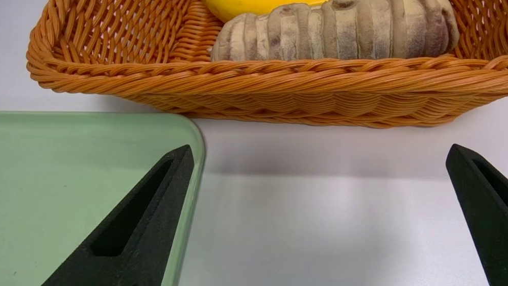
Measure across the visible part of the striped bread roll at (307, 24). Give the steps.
Real span: about 13.2 cm
Edge pixels: (222, 28), (455, 18)
Span in pixels = sqrt((455 - 222)^2 + (28 - 18)^2) = 233 px
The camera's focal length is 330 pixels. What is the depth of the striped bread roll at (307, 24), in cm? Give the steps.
Distance = focal length * real span / span in pixels = 330 * 13.2 / 233 = 18.7 cm
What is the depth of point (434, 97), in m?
0.178
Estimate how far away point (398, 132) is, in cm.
24.1
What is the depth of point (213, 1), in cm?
24.9
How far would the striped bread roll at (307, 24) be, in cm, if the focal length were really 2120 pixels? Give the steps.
Distance = focal length * real span / span in pixels = 2120 * 13.2 / 233 = 120.1 cm
